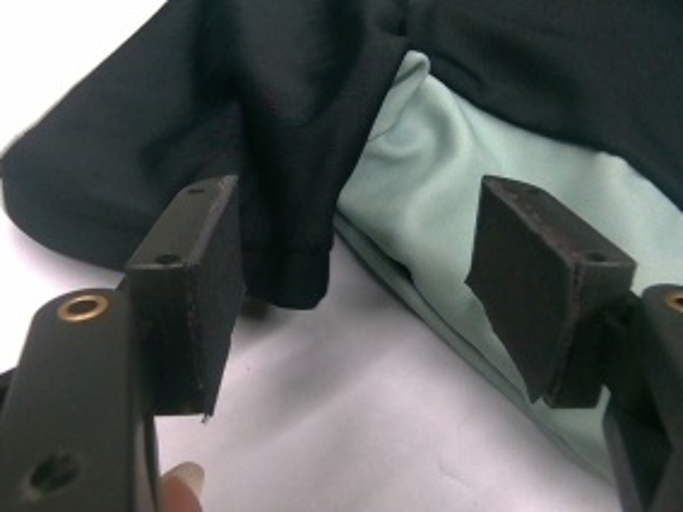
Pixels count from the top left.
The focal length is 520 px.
Between the spot at x=311, y=347 and the spot at x=364, y=438, what's the distance (inches)?

approx. 1.0 inches

Is the spot at x=559, y=299 set back farther from the camera than the spot at x=388, y=409?

no

I want to know how far the spot at x=80, y=37 is from the camera. [inches]

approx. 7.1 inches

nearer the camera? the spot at x=143, y=311 or the spot at x=311, y=347

the spot at x=143, y=311

At what distance from the camera does the spot at x=364, y=438 appear (inches)?

approx. 4.6 inches

Checking: how far is the spot at x=337, y=335 from my camera right now (inches)?

approx. 5.1 inches

